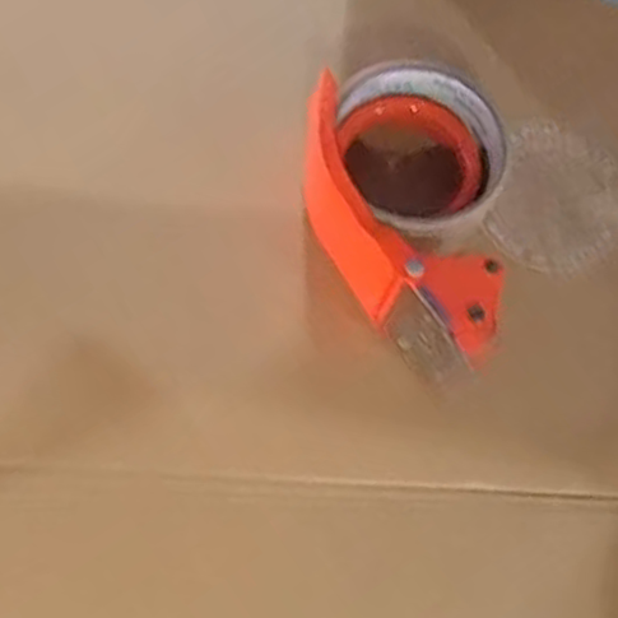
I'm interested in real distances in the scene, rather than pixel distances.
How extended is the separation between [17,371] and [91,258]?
6.7 cm

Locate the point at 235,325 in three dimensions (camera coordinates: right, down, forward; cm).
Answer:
(-3.6, 0.8, 41.2)

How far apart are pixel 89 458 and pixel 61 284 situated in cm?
8.7

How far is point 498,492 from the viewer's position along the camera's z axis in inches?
15.73

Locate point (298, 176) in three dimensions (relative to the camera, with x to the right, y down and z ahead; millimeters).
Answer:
(-5, -67, 441)

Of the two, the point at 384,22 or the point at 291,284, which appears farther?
the point at 384,22

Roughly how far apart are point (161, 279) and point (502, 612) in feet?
0.756

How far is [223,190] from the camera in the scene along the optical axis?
43.6 cm

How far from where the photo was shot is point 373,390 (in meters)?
0.407

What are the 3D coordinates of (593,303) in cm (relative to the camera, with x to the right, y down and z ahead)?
(14.1, -0.2, 42.9)

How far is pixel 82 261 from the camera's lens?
0.414 metres

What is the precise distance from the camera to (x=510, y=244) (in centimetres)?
43.6

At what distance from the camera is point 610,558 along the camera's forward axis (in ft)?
1.324

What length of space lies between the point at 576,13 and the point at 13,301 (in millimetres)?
329

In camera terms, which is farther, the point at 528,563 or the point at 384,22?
the point at 384,22

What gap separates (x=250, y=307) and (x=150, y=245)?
2.32 inches

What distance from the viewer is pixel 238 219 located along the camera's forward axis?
431 mm

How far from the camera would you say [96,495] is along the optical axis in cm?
38.2

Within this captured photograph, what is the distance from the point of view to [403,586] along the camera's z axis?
40.5 cm

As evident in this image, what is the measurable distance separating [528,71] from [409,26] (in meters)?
0.067

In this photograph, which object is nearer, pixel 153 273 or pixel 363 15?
pixel 153 273
